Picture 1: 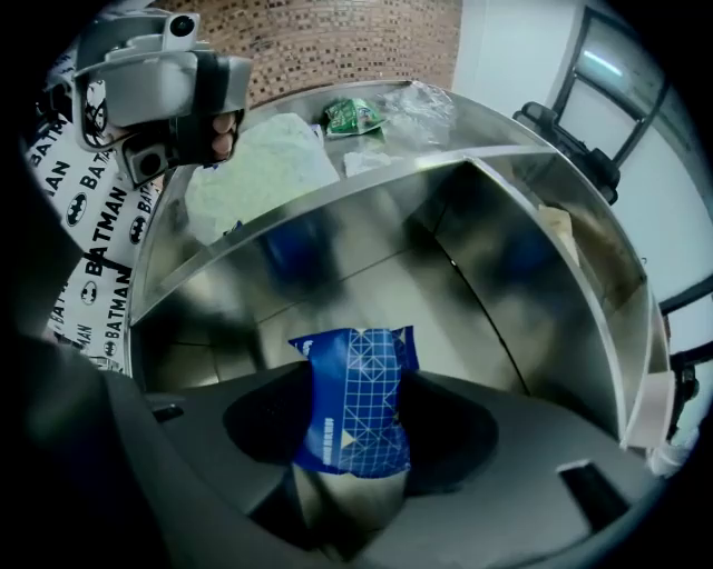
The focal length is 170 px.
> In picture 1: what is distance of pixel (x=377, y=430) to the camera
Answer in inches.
Around 2.8 inches.
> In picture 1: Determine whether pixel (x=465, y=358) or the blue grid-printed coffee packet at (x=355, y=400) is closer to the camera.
That would be the blue grid-printed coffee packet at (x=355, y=400).
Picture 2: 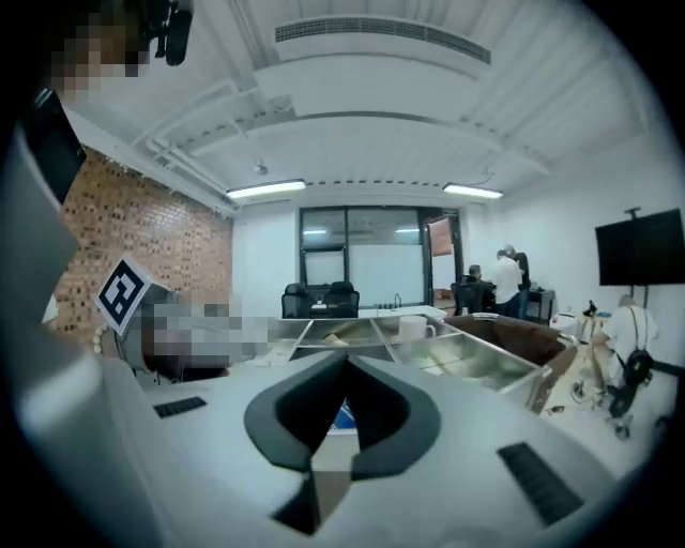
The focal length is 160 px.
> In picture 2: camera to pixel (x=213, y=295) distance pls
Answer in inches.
About 96.7 inches.
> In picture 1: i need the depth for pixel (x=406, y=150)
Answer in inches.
Looks like 8.3 inches.
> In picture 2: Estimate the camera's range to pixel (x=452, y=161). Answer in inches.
Looks like 70.0 inches.
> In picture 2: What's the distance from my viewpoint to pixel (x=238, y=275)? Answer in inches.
That's 115.5 inches.
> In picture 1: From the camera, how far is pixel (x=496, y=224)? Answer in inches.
It's roughly 3.1 inches from the lens.
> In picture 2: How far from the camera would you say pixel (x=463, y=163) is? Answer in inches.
69.4 inches from the camera.
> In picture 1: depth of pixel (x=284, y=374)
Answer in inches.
That's 2.7 inches.
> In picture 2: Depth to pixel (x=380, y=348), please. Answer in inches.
About 13.1 inches.
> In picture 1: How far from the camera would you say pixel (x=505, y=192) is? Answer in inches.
2.5 inches.
